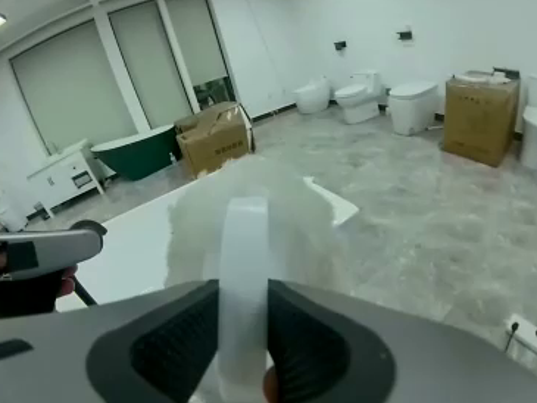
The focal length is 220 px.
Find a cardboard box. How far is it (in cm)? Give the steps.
Pixel: (214, 137)
Opposite edges: (181, 149), (244, 126)
Size in the image = √((244 − 181)² + (149 − 126)²) = 67 px
Actual size ≈ 77.3 cm
Distance from the camera = focal length × actual size / size in the image = 220 × 77.3 / 67 = 253.8 cm
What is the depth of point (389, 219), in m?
1.250
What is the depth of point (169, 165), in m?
3.218
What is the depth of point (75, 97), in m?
3.006
